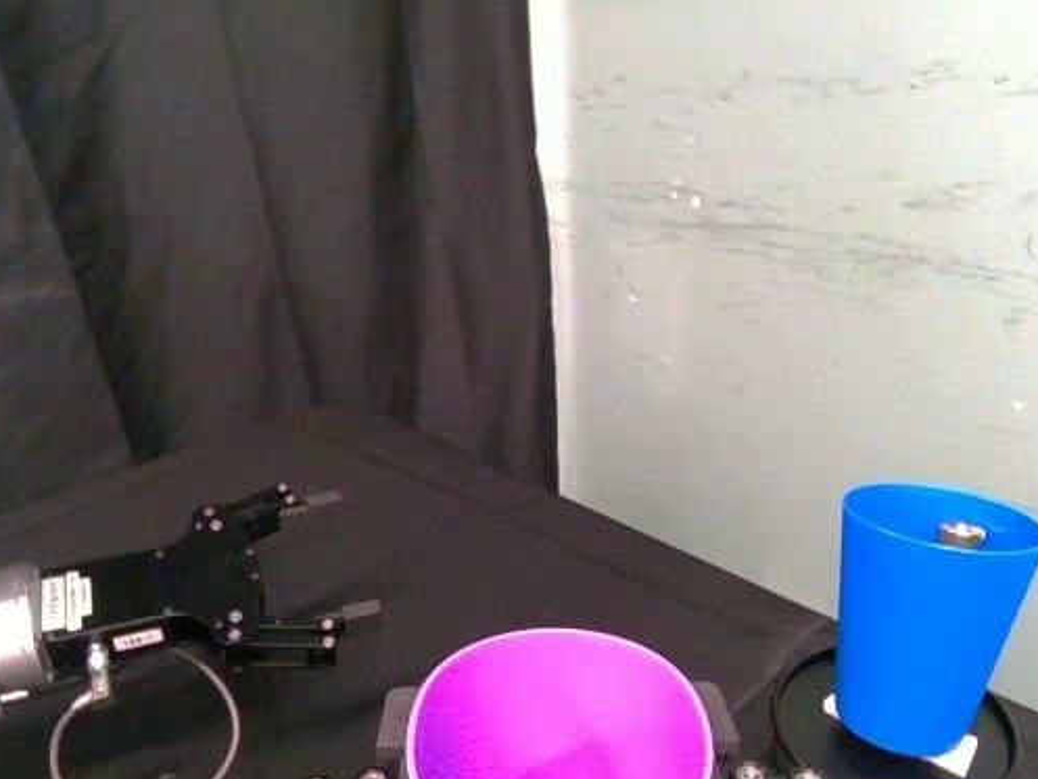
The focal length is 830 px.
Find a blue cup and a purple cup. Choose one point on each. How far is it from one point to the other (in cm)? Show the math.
Blue cup: pixel (932, 589), depth ~ 25.8 cm
Purple cup: pixel (560, 763), depth ~ 17.2 cm
Offset in the image plane ~ 12.7 cm
Depth offset = 25.8 - 17.2 = 8.6 cm
Straight-line distance = sqrt(offset in the image plane**2 + depth offset**2) = sqrt(12.7**2 + 8.6**2) = 15.3 cm
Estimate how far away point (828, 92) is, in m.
0.688
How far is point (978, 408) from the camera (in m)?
0.686
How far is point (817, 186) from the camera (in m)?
0.724
